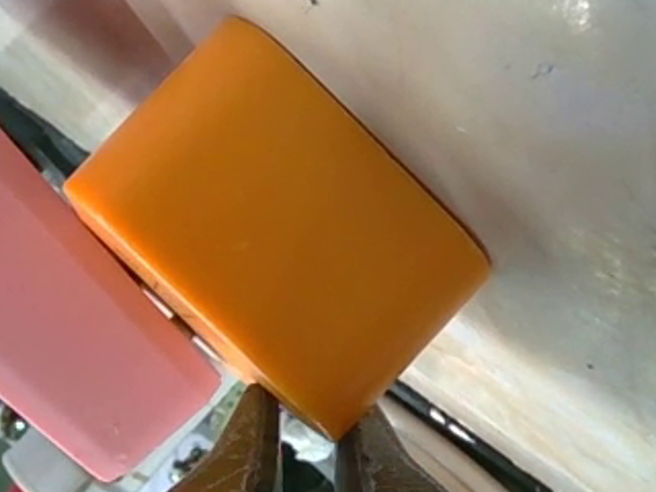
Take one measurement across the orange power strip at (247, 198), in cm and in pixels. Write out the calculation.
Physical span ≈ 4.7 cm
Endpoints: (147, 99), (412, 359)
Span in the image = √((412 - 147)² + (359 - 99)²) = 371 px
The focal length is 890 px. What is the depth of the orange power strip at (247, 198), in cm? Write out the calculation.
Depth = focal length · physical span / span in the image = 890 · 4.7 / 371 = 11.3 cm
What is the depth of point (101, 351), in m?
0.154
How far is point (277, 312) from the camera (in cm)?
11.1
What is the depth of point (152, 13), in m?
0.139
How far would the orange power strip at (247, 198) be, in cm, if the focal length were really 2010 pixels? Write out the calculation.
Depth = focal length · physical span / span in the image = 2010 · 4.7 / 371 = 25.5 cm
